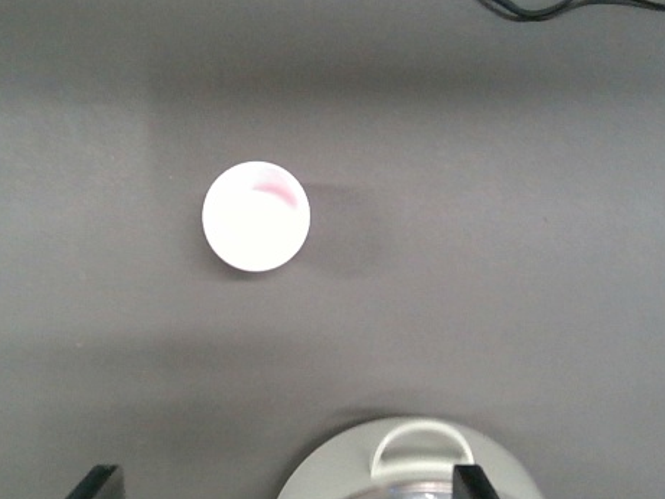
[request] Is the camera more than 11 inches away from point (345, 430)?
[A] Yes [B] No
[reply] A
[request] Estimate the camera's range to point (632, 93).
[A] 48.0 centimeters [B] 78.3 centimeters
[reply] A
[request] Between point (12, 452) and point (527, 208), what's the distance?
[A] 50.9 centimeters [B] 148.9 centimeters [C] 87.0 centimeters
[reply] A
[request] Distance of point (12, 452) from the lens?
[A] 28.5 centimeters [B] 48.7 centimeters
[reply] B
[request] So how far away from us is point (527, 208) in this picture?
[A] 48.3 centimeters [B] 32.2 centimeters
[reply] A
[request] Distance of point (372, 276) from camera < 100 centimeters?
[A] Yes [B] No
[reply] A
